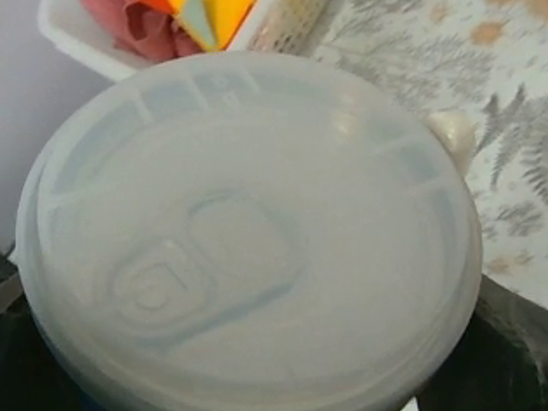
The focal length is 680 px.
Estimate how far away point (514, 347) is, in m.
0.084
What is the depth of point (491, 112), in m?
0.476
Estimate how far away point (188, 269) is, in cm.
8.9
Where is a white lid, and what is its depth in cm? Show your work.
Position in the image: (249, 239)
Edge pixels: (30, 301), (466, 190)
Apparent size = sqrt((466 - 30)^2 + (301 - 190)^2) = 450 px
Actual size: about 6.2 cm
Distance = focal length * actual size / apparent size = 680 * 6.2 / 450 = 9.4 cm
